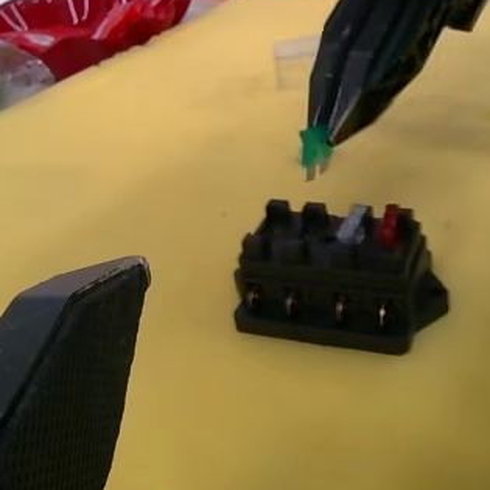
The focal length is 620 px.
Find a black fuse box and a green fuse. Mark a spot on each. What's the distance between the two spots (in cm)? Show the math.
Black fuse box: pixel (332, 280), depth: about 21.1 cm
Green fuse: pixel (318, 151), depth: about 20.7 cm
Gap in the image plane: about 4.4 cm
Depth gap = 21.1 - 20.7 = 0.4 cm
Distance = sqrt(gap in the image plane^2 + depth gap^2) = sqrt(4.4^2 + 0.4^2) = 4.4 cm
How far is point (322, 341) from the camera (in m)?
0.211
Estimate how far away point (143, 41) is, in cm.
56.5
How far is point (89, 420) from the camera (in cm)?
7.7
